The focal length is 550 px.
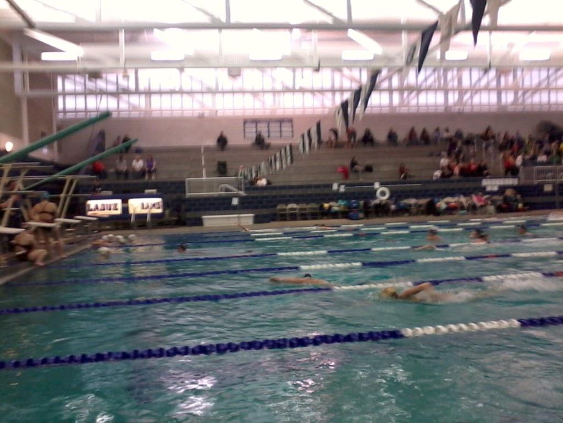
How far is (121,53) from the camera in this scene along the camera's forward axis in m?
10.8

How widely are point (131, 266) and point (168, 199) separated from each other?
25.5 feet

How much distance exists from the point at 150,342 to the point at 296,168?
16.9 metres

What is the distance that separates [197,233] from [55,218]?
4.47 m

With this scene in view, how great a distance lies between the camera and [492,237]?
392 inches

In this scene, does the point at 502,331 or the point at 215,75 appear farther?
the point at 215,75

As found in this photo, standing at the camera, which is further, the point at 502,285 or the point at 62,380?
the point at 502,285

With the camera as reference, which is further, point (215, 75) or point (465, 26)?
point (215, 75)

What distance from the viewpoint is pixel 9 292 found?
557 centimetres

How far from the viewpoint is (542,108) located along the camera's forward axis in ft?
87.4

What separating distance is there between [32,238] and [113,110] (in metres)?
17.8

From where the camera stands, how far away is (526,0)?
10.5 m

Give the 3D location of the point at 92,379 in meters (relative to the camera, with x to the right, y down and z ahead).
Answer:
(-1.01, 0.89, 2.95)

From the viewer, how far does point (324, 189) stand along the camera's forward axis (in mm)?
16547

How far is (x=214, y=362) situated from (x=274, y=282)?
272 cm

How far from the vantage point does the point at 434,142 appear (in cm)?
2270

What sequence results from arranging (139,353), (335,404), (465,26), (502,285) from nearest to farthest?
(335,404)
(139,353)
(502,285)
(465,26)

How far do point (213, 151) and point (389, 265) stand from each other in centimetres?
1636

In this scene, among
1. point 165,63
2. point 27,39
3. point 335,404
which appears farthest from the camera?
point 27,39

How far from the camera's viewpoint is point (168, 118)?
24.9 meters

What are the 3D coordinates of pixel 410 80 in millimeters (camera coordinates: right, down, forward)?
(5715, -5787, 24422)

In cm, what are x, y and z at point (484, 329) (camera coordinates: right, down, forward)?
(136, 79, 371)

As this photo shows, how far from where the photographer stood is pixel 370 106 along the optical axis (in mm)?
25688
